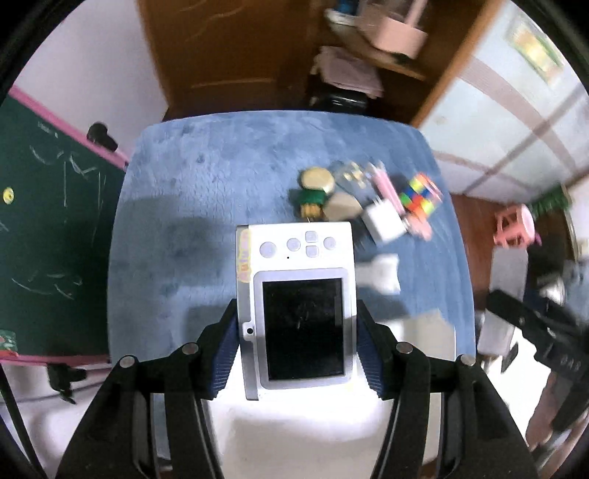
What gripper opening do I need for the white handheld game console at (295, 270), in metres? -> I'd put it at 0.053 m.
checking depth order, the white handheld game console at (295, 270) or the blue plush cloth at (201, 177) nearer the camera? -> The white handheld game console, I think.
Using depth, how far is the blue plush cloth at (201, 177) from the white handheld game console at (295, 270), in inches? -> Looks like 12.8 in.
